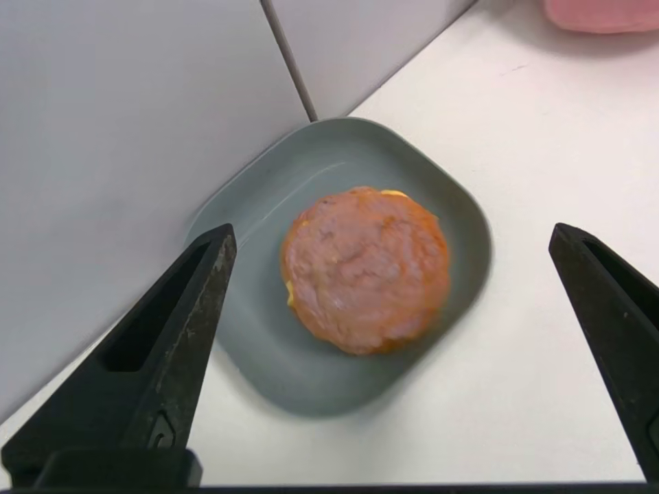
Sliding the grey-blue dish at pixel (461, 205) straight sideways out of the frame, which way is the shorter trip, left or right?
right
Right or left: which direction should I push the grey-blue dish at pixel (461, 205) to close its gap with the photo's centre line?
left
